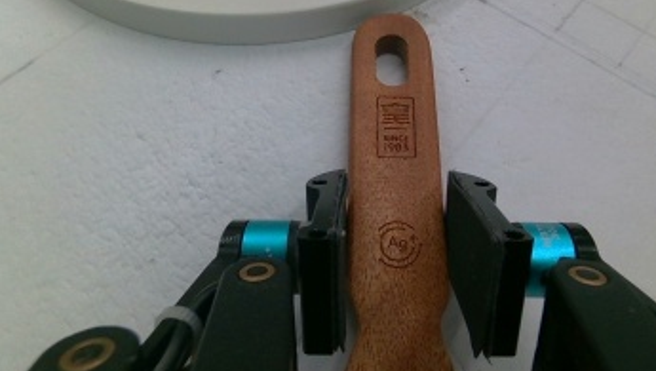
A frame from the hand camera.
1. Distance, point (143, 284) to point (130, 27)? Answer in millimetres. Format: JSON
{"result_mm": 88}
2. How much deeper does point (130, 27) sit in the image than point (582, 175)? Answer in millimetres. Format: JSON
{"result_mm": 28}
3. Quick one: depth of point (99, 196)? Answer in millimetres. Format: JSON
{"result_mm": 119}
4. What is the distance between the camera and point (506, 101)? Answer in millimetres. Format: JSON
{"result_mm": 127}
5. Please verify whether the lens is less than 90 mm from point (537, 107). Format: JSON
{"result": false}
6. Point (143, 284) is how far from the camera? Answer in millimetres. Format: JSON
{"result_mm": 108}
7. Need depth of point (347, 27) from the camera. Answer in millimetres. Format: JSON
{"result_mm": 139}
